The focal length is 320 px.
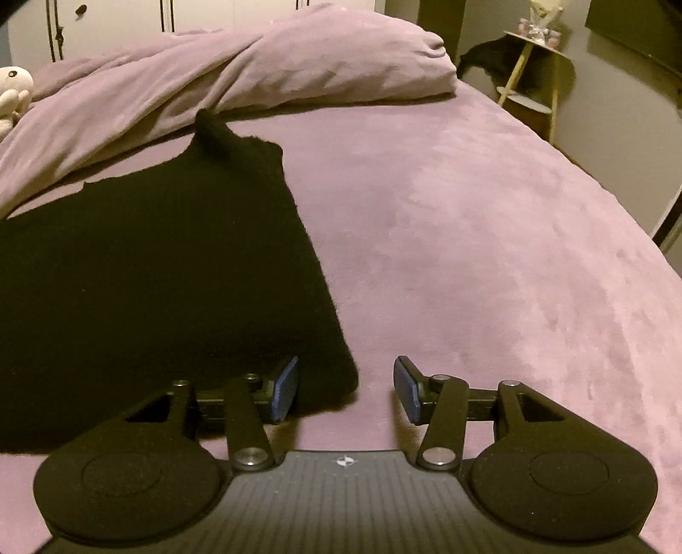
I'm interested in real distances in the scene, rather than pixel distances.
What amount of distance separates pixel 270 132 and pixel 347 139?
0.341ft

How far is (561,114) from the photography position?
1.388m

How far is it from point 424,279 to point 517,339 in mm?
77

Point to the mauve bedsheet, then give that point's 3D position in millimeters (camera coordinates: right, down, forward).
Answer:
[469, 238], at (102, -40, 249)

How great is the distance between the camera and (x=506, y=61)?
1368mm

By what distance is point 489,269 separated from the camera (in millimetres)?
226

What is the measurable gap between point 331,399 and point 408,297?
0.289 feet

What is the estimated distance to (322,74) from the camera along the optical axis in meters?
0.387

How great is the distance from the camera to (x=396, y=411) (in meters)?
0.158

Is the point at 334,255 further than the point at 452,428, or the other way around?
the point at 334,255

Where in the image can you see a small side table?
[532, 72]

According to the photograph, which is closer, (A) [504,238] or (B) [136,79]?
(A) [504,238]

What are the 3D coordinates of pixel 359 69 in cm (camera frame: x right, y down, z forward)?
(2.0, -32.6, 39.5)

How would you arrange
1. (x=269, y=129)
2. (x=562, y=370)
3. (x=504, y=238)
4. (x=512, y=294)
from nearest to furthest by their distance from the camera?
(x=562, y=370), (x=512, y=294), (x=504, y=238), (x=269, y=129)

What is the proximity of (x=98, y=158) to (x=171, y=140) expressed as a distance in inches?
5.04

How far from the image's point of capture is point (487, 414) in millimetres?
85

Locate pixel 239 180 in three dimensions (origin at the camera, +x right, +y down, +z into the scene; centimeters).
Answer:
(-8.6, -8.5, 23.5)

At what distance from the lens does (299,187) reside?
28.3 cm

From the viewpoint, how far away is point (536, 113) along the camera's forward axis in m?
1.435

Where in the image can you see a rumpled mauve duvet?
[255, 72]

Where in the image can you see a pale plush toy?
(13,93)
